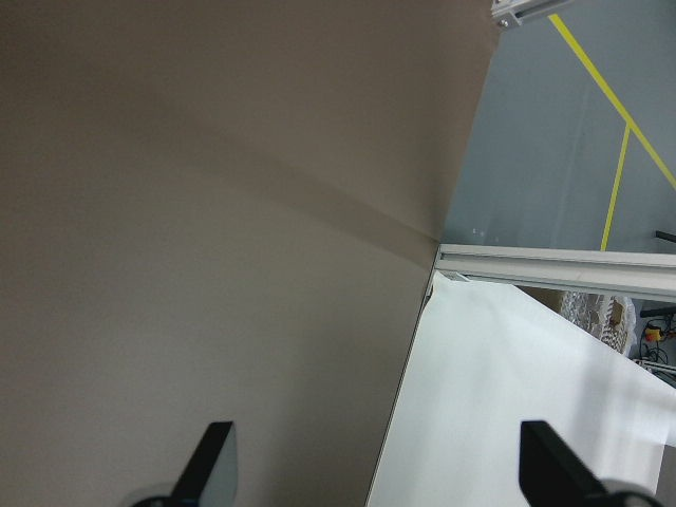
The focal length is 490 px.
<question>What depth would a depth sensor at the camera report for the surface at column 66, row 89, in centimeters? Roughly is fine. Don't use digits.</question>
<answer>Thirty-two centimetres.</answer>
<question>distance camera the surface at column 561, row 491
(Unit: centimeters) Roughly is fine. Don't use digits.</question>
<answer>Twelve centimetres.</answer>
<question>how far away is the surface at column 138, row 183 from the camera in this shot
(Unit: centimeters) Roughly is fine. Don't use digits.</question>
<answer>Thirty-five centimetres.</answer>
